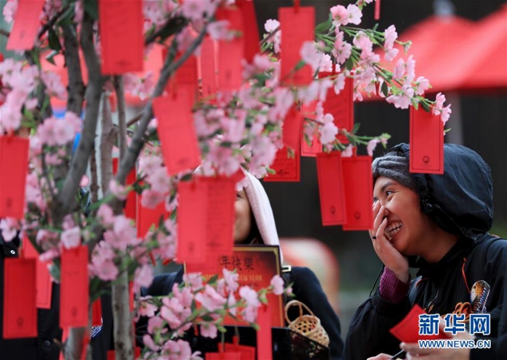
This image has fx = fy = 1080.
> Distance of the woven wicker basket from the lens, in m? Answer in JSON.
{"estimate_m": 2.32}
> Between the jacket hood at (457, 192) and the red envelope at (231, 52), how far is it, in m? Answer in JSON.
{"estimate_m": 0.85}
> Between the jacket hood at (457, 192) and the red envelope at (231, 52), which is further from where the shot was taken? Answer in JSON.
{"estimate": "jacket hood"}
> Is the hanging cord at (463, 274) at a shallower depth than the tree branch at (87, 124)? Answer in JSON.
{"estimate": false}
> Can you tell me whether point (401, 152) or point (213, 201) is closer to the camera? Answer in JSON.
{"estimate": "point (213, 201)"}
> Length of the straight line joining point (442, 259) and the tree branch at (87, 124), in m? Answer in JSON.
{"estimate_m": 0.98}
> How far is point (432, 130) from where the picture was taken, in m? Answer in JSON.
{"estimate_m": 2.21}
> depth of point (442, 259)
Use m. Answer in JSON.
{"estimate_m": 2.47}
